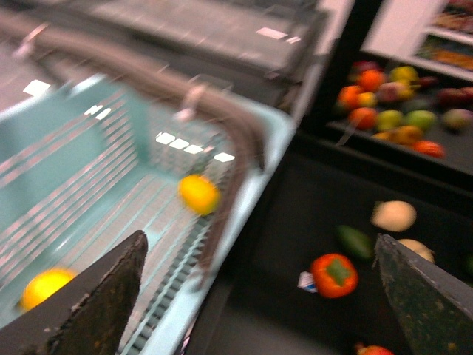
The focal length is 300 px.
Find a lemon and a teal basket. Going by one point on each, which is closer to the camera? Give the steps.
Lemon: pixel (199, 194), depth ≈ 50.1 cm
Teal basket: pixel (96, 158), depth ≈ 44.4 cm
Compare the depths: 44.4 < 50.1
Closer: teal basket
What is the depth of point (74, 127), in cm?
39.0
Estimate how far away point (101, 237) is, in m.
0.467
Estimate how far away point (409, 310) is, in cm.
8.4
